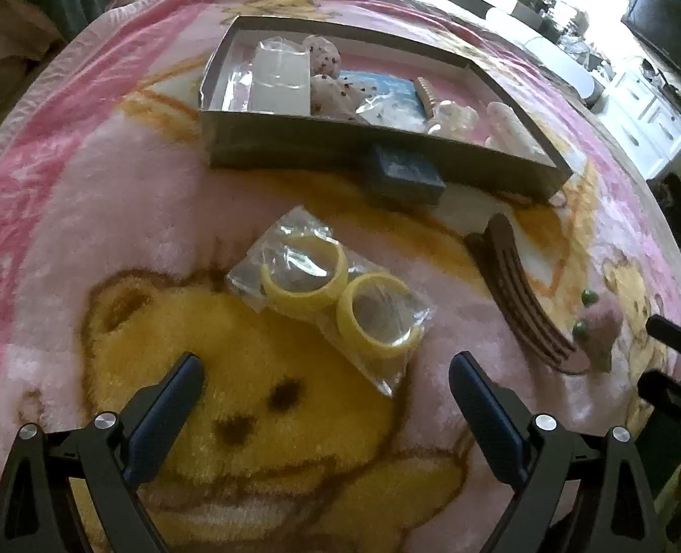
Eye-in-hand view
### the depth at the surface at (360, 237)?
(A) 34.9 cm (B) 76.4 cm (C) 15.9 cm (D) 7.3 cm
(C)

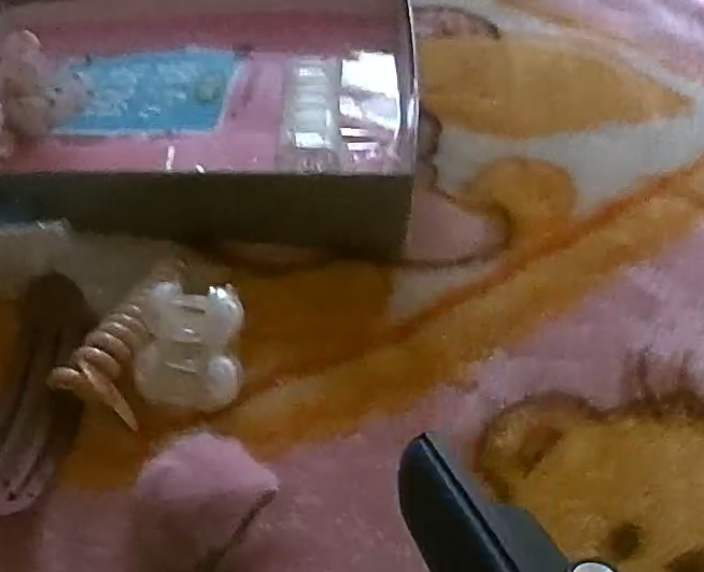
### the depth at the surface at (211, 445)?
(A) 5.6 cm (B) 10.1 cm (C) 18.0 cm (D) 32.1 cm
(C)

